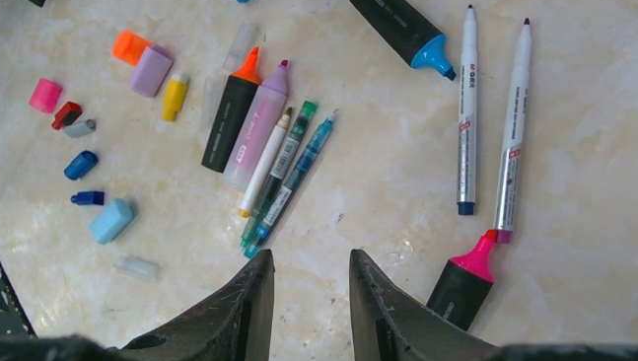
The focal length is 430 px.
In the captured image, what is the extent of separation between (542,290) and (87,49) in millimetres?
460

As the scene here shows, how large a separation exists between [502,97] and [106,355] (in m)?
0.265

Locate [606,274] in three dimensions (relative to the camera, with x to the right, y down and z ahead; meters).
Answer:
(0.153, 0.050, 0.220)

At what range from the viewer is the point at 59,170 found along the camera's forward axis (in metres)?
0.432

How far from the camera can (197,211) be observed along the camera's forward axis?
1.136ft

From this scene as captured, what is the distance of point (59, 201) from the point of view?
0.425 m

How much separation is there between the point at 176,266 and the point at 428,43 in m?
0.254

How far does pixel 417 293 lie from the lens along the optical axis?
26.1 centimetres

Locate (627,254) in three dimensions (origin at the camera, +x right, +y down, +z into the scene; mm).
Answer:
(162, 39, 218)

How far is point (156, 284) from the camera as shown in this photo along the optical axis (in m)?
0.354

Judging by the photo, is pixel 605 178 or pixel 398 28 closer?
pixel 605 178

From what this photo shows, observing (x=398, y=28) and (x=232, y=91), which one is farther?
(x=232, y=91)

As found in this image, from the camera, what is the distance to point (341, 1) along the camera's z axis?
0.318 metres

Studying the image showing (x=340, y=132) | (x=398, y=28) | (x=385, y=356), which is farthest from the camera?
(x=340, y=132)

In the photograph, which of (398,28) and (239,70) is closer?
(398,28)

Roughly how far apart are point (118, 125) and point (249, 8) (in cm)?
16.6

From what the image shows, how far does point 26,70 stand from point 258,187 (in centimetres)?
35.4

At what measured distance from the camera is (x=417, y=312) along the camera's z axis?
3.59 inches

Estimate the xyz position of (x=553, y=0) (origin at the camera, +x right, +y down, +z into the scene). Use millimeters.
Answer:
(139, -106, 254)

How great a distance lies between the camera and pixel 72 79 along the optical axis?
1.454ft

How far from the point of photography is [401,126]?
283mm

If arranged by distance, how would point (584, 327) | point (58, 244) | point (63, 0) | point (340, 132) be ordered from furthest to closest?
point (63, 0)
point (58, 244)
point (340, 132)
point (584, 327)

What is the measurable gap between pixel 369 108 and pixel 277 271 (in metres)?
0.132
